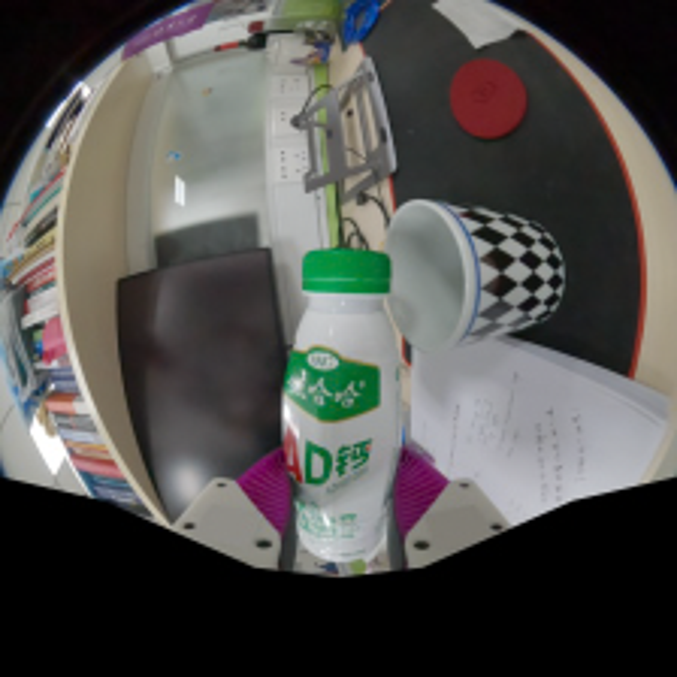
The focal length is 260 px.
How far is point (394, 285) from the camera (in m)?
0.164
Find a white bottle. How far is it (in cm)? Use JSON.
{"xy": [355, 397], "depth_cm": 9.1}
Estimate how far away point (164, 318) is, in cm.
38.6
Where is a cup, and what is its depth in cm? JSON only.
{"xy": [491, 270], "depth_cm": 9.4}
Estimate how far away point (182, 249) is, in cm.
44.6
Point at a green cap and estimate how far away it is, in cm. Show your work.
Position in the image: (330, 270)
Edges: (346, 249), (346, 291)
Apparent size = 291 - 249 = 42 px
True size ~ 1.5 cm
Distance = focal length * true size / apparent size = 260 * 1.5 / 42 = 9.3 cm
